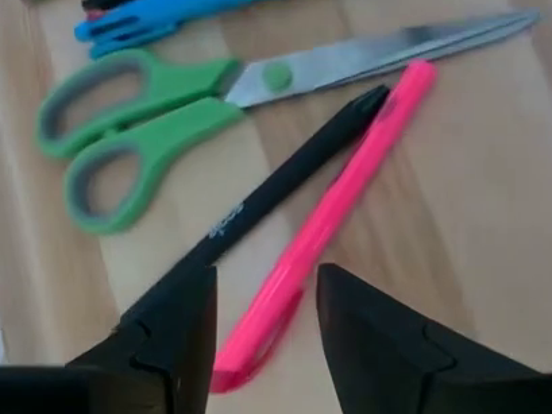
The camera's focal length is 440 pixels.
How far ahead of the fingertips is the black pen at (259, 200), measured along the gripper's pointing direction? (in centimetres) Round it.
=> Around 6 centimetres.
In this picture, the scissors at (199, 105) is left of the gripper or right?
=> Left.
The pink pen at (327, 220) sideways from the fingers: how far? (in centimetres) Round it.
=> Right 2 centimetres.
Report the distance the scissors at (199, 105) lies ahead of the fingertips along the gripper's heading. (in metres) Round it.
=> Around 0.08 metres.
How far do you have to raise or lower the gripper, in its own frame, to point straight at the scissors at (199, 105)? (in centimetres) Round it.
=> Up 4 centimetres.
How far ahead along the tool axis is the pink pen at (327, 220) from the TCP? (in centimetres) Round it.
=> Around 4 centimetres.
